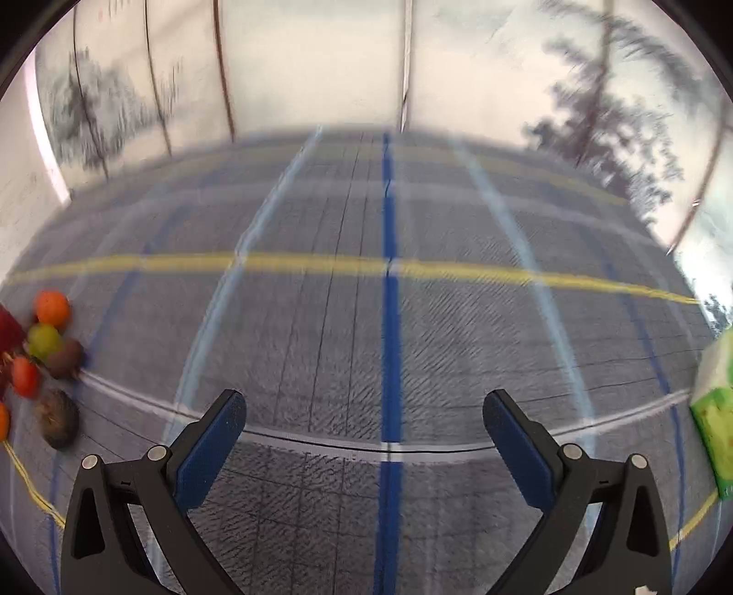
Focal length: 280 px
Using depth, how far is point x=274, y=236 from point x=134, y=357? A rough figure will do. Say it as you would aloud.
One hundred thirty-five millimetres.
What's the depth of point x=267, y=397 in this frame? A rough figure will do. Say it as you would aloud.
One hundred twenty-four millimetres.
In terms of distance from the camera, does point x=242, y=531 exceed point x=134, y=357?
No.
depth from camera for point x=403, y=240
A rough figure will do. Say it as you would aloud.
One hundred ninety-six millimetres.
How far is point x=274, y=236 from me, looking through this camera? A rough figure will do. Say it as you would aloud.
Two hundred two millimetres.
